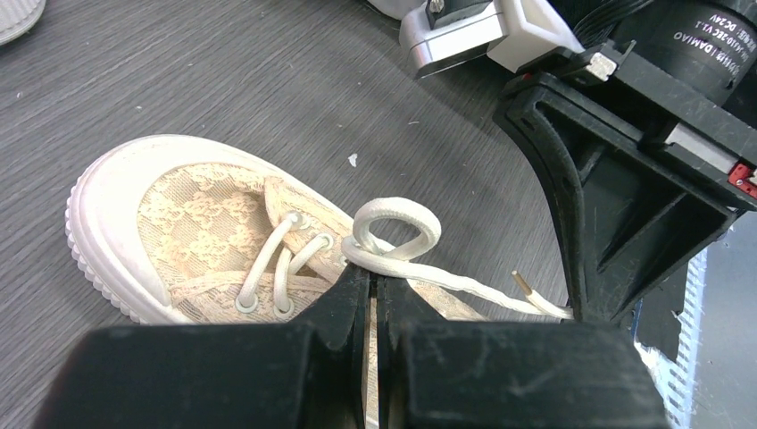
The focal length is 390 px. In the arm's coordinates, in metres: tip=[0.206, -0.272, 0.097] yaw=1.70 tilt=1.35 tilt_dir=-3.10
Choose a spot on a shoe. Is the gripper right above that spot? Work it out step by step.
Shoe: at (24, 20)
Going straight down, the gripper lands at: (371, 263)
Error right in the image ≈ -0.173 m
Error up in the image ≈ 0.129 m
Image right, in the arm's axes = (cos(yaw), sin(yaw)) = (cos(1.70), sin(1.70)) = (-0.129, 0.992)
Image up, in the arm's axes = (-sin(yaw), cos(yaw)) = (-0.992, -0.129)
Move = error right × image right + error up × image up = -0.173 × (-0.129, 0.992) + 0.129 × (-0.992, -0.129) = (-0.106, -0.188) m
Target = tip + move = (0.206, -0.272) + (-0.106, -0.188) = (0.100, -0.460) m
Length of the move = √((-0.106)² + (-0.188)²) = 0.216 m
Lined up (within 0.02 m)? 0.216 ≥ 0.02, so no
